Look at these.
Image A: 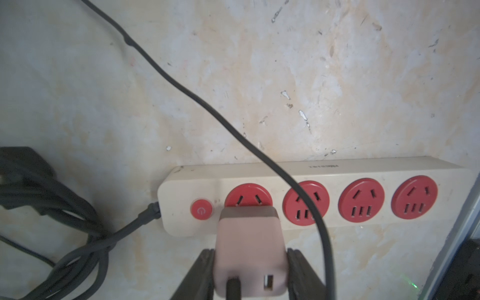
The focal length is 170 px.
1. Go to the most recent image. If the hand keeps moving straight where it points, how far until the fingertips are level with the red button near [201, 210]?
0.030 m
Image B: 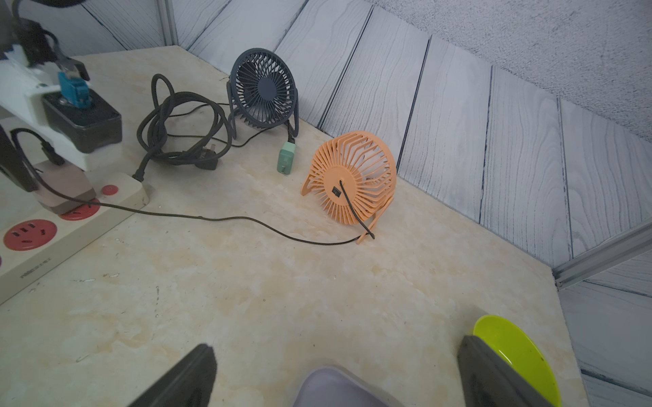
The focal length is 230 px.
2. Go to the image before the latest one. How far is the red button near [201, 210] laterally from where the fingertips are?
0.032 m to the left
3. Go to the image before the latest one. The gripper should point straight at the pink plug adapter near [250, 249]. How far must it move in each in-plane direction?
0.003 m to the right; 0.012 m up
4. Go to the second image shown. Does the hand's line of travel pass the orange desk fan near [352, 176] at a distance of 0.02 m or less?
Nope
